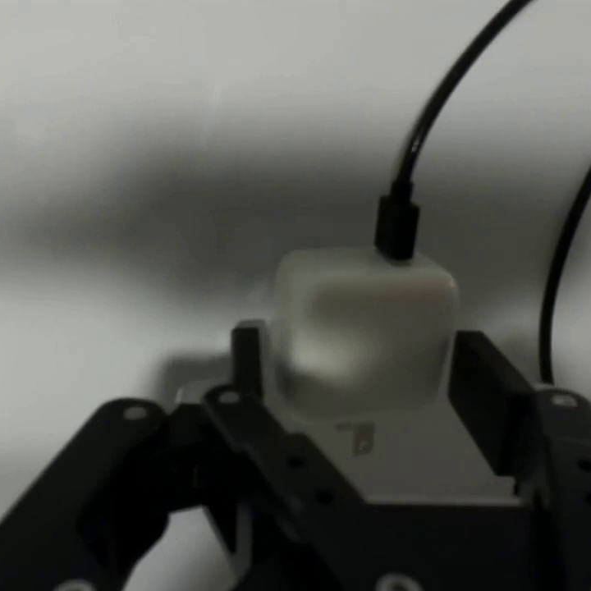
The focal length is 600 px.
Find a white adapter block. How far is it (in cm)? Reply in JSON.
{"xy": [365, 328], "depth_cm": 15.3}
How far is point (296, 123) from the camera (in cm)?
16.2
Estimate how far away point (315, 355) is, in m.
0.153
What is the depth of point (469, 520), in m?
0.092
